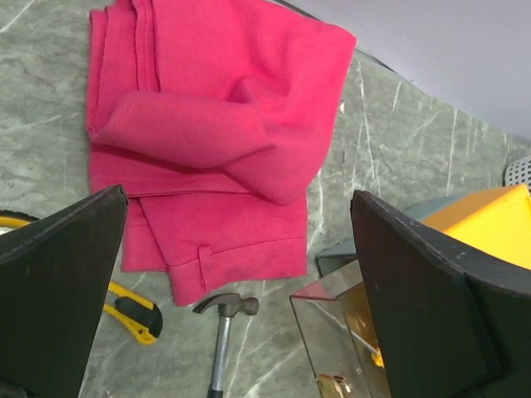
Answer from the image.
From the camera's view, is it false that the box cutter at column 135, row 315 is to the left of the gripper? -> no
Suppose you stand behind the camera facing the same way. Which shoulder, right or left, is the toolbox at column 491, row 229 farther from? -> left
